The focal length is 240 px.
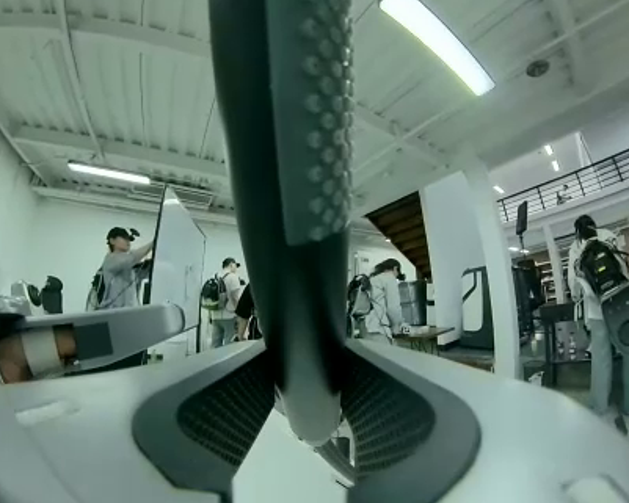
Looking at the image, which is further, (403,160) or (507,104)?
(403,160)

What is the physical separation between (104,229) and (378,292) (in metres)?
4.13

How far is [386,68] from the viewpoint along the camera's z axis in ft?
5.13

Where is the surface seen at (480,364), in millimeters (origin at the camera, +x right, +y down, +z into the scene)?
(1729, 1219, 2101)

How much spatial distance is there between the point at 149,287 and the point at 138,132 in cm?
224.2

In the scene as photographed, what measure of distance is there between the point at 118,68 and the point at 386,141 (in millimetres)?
2842

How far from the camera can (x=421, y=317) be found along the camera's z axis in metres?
3.62

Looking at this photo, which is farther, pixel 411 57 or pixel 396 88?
pixel 396 88

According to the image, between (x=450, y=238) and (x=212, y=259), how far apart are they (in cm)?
387.2

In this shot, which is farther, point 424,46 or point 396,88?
point 396,88

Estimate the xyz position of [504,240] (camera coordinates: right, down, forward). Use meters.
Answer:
(2.067, -0.079, 2.183)

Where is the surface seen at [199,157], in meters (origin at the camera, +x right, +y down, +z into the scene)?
(-1.495, -1.202, 2.747)

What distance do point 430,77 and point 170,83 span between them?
2309 millimetres

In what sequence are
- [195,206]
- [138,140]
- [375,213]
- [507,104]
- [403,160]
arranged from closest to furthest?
1. [507,104]
2. [138,140]
3. [403,160]
4. [195,206]
5. [375,213]

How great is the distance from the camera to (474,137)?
2.33 metres

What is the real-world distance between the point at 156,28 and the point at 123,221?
3.15 meters

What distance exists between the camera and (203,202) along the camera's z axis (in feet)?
11.82

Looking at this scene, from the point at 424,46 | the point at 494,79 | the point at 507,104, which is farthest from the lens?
the point at 507,104

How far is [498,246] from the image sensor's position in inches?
84.12

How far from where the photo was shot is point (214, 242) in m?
4.09

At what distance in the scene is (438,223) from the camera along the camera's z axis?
121.86 inches

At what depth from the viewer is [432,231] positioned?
120.68 inches

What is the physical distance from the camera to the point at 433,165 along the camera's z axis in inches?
111.25
